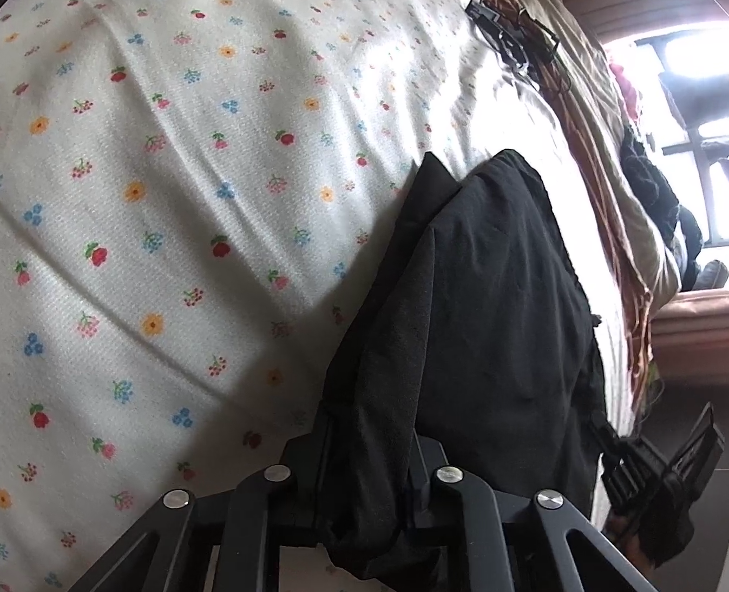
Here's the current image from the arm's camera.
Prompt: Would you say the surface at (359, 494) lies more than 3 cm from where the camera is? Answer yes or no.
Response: Yes.

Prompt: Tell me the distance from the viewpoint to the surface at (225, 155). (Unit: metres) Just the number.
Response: 0.106

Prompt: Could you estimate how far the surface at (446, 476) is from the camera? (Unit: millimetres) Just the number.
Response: 74

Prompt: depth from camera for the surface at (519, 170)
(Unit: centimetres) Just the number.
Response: 24.8

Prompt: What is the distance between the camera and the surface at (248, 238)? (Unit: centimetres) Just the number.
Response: 11.0

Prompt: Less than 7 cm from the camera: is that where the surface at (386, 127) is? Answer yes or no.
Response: No.

